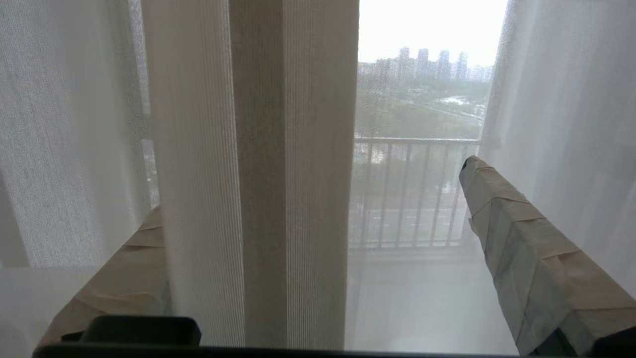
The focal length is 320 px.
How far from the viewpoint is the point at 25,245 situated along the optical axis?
3.778ft

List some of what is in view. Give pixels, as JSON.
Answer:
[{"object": "curtains", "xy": [258, 174]}]
